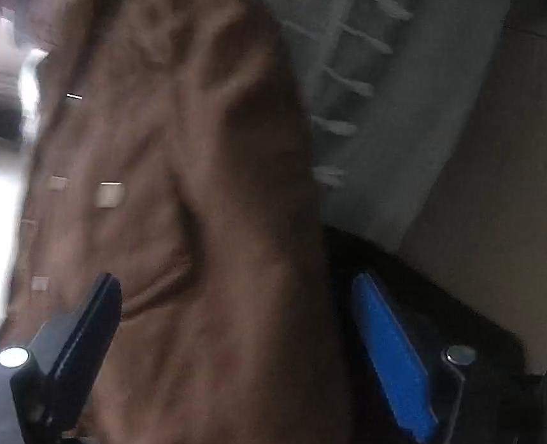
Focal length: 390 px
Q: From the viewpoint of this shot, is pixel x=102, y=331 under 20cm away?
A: Yes
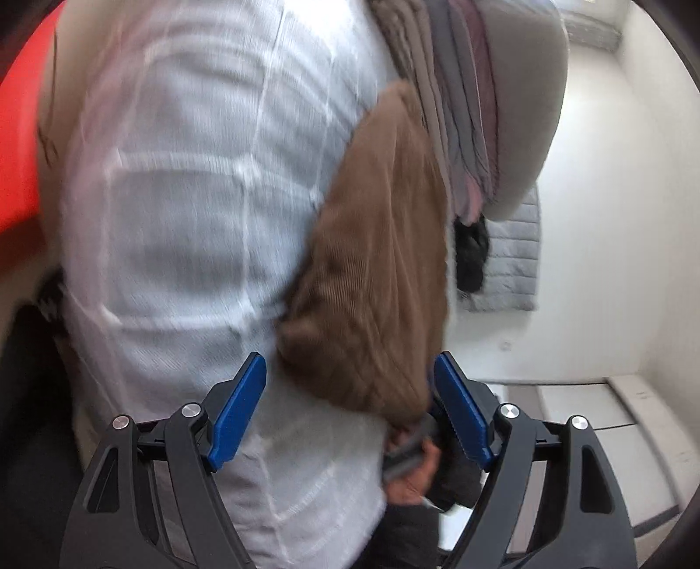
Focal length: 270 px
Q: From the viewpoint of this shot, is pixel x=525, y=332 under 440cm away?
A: Yes
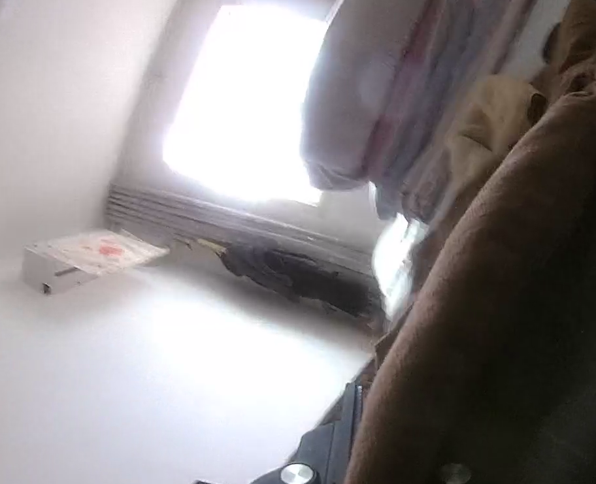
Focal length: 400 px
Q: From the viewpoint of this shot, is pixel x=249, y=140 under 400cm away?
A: Yes
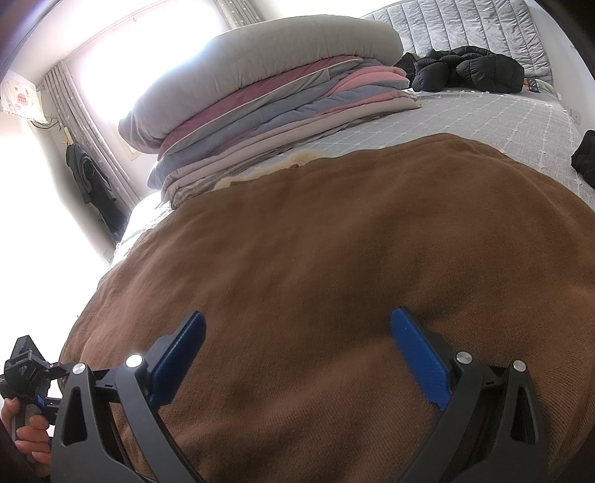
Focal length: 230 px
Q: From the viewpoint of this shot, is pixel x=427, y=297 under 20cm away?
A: Yes
